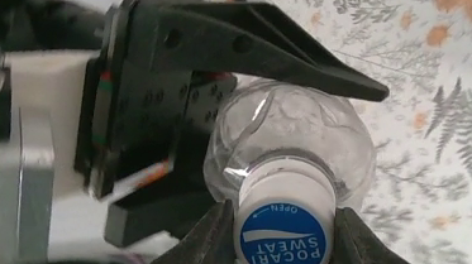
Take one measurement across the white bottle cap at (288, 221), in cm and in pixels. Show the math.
Actual span ~ 2.7 cm
Edge pixels: (237, 217), (333, 225)
Span in pixels = sqrt((333 - 237)**2 + (225 - 217)**2) = 96 px
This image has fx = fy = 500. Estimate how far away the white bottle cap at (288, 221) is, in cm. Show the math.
Distance from the camera = focal length * actual span / span in pixels = 500 * 2.7 / 96 = 14.1 cm
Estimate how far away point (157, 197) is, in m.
0.212
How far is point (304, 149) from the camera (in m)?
0.175
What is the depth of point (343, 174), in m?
0.184
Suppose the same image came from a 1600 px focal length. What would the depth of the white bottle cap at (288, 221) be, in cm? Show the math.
Distance from the camera = focal length * actual span / span in pixels = 1600 * 2.7 / 96 = 45.0 cm
